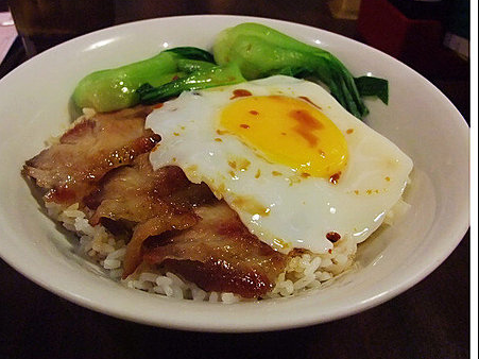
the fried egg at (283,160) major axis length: 4.2 in
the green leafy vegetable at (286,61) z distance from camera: 13.8 in
